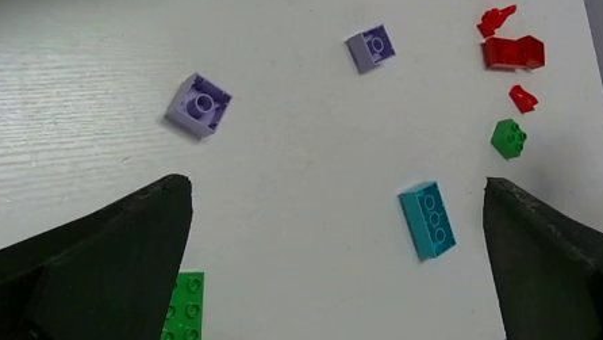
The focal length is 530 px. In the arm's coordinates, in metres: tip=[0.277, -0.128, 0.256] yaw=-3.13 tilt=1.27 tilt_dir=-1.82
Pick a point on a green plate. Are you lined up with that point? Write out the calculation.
Green plate: pixel (179, 324)
Going straight down, the gripper lands at: (97, 241)
Error right in the image ≈ 0.054 m
Error up in the image ≈ -0.050 m
Image right, in the arm's axes = (cos(yaw), sin(yaw)) = (cos(-3.13), sin(-3.13)) = (-1.000, -0.012)
Image up, in the arm's axes = (-sin(yaw), cos(yaw)) = (0.012, -1.000)
Move = error right · image right + error up · image up = 0.054 · (-1.000, -0.012) + (-0.050) · (0.012, -1.000) = (-0.055, 0.049) m
New position = tip + move = (0.277, -0.128) + (-0.055, 0.049) = (0.222, -0.079) m
Length of the move = √((-0.055)² + 0.049²) = 0.074 m
Lined up (within 0.02 m)? 0.074 ≥ 0.02, so no
